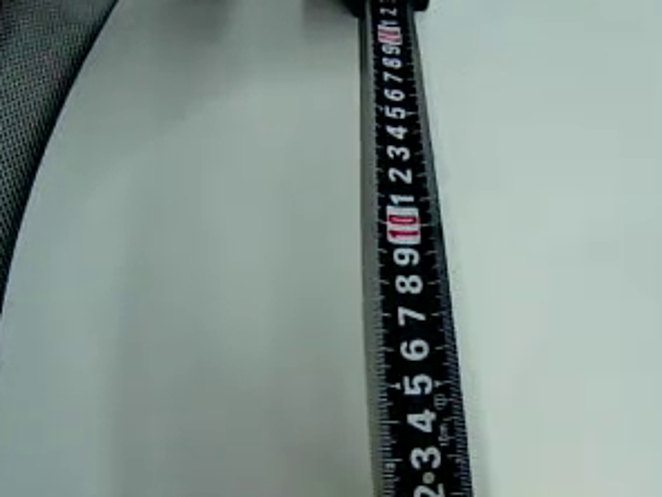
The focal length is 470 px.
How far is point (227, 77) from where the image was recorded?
21.7cm

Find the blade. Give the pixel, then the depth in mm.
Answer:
(405, 260), 137 mm

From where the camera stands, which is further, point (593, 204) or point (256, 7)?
point (256, 7)

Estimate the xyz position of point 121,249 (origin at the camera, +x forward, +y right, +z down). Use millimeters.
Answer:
(183, -87, -2)

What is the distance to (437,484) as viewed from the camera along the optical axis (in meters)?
0.107

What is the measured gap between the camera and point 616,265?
5.38 inches

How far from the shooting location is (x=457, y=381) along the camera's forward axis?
12.0cm

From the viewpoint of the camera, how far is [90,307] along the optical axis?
0.572 feet

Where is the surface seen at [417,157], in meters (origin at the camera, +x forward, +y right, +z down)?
(0.154, 0.028, -0.030)

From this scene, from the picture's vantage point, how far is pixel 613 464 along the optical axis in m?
0.110

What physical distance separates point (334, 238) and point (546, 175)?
79 mm

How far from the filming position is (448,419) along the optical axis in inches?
4.55

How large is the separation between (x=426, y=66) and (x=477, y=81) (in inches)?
0.93

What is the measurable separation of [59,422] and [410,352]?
0.456 ft

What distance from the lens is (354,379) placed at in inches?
5.48

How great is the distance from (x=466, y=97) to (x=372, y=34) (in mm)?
49

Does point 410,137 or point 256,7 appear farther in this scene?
point 256,7

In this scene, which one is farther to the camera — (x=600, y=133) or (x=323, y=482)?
(x=600, y=133)
